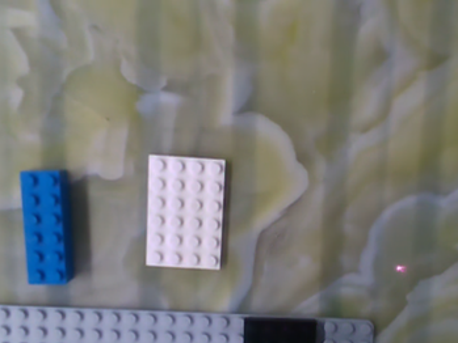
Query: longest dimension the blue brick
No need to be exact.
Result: 47 mm.
